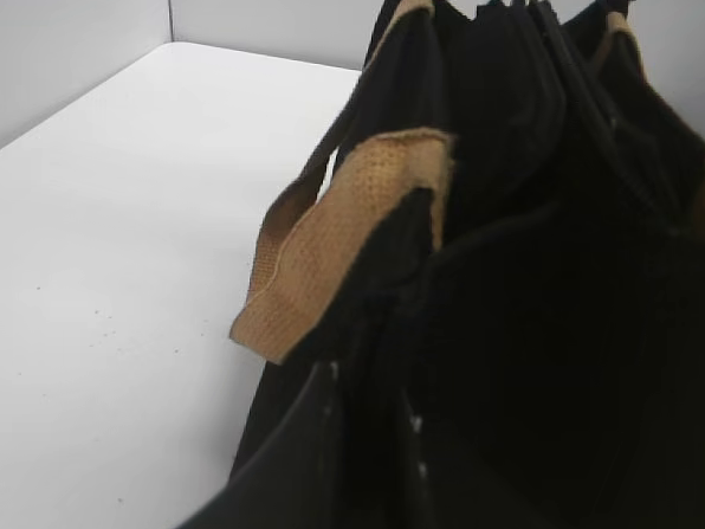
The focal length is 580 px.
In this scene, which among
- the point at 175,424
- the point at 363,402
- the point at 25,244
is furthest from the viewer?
the point at 25,244

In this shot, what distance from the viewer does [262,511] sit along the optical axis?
0.226 ft

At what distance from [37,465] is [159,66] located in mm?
392

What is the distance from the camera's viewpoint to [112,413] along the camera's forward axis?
228 millimetres

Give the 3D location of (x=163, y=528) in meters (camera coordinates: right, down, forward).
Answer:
(-0.062, 0.087, 0.195)

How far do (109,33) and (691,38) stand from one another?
1.754 ft

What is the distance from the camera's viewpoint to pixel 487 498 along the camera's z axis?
73mm

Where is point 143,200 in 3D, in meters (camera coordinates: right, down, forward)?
(-0.124, -0.038, 0.347)

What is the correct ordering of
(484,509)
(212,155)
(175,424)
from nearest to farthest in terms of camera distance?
(484,509) → (175,424) → (212,155)

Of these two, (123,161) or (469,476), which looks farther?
(123,161)

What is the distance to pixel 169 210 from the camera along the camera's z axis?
34.3 cm

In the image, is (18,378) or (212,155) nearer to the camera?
(18,378)

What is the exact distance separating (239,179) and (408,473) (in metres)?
0.327

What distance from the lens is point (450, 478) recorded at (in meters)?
0.075

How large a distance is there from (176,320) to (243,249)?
0.209ft

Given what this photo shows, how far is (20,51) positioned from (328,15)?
28.8cm

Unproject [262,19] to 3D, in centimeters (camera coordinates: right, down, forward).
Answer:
(-9.2, -25.0, 59.2)

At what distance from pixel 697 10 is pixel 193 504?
601mm

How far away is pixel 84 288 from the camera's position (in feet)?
0.920

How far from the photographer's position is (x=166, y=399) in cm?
23.6

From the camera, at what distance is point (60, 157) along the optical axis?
0.371 m

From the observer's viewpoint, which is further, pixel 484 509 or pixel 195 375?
pixel 195 375

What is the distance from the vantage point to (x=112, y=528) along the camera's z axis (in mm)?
194
